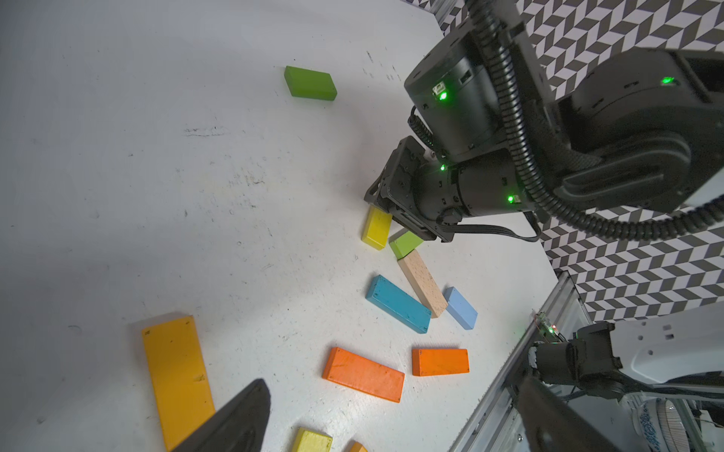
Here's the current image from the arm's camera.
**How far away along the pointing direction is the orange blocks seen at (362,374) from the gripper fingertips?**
11.1 cm forward.

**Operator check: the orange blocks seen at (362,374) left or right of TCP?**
My answer: left.

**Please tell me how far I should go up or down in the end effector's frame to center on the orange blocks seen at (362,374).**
Shift 14.3 cm down.

